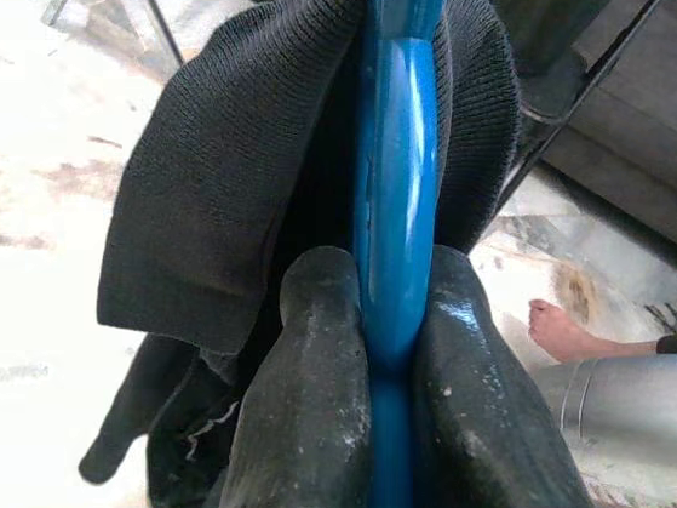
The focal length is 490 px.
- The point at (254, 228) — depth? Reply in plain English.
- It's roughly 12.1 cm from the lens.
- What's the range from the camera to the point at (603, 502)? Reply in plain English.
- It's about 34.2 cm away.
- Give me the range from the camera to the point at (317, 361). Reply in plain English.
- I'd estimate 6.1 cm.
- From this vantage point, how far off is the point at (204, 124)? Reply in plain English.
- Looks like 10.8 cm.
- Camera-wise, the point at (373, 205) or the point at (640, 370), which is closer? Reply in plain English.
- It looks like the point at (373, 205) is nearer.
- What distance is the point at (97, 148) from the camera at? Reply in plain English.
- Looks like 95.8 cm.
